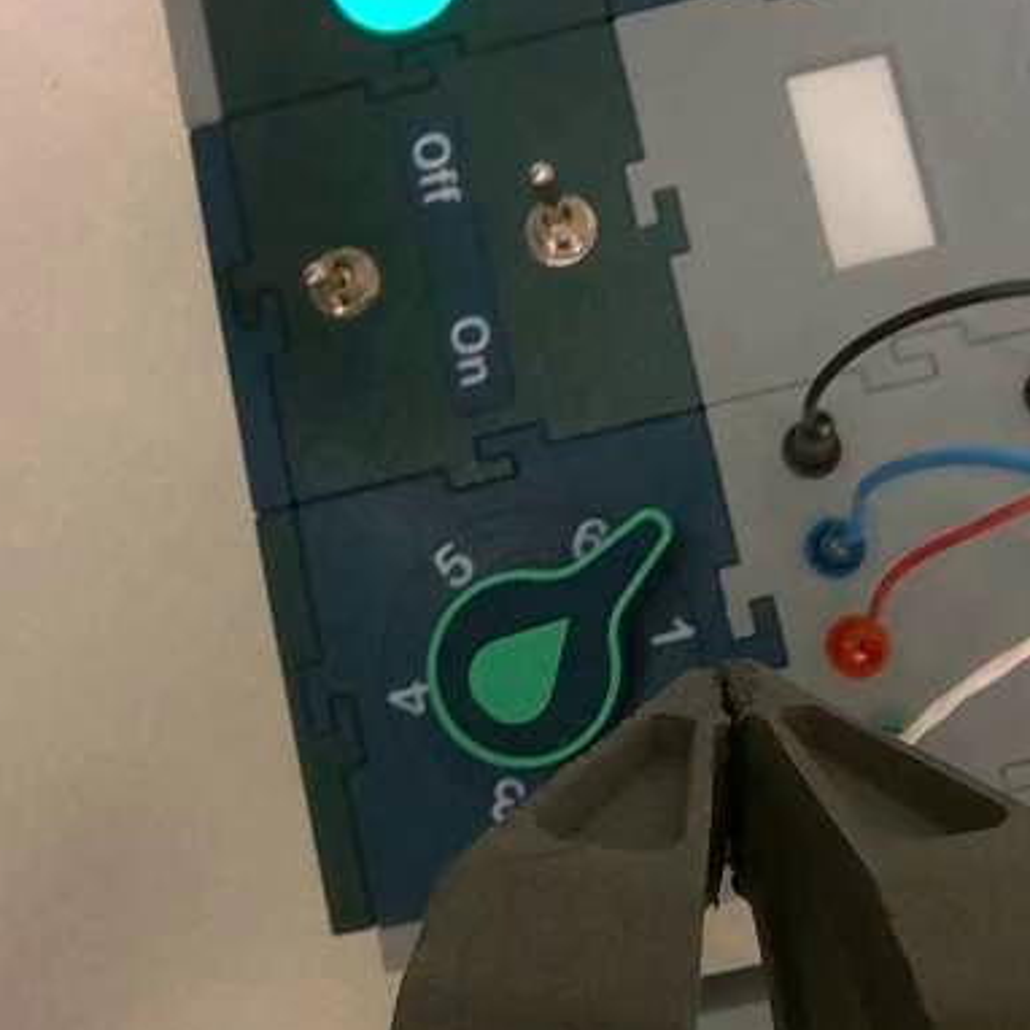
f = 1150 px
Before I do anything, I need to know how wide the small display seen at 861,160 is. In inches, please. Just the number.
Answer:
1.0
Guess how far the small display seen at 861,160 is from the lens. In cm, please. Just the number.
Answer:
27.0
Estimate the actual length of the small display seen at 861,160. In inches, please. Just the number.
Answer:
1.9
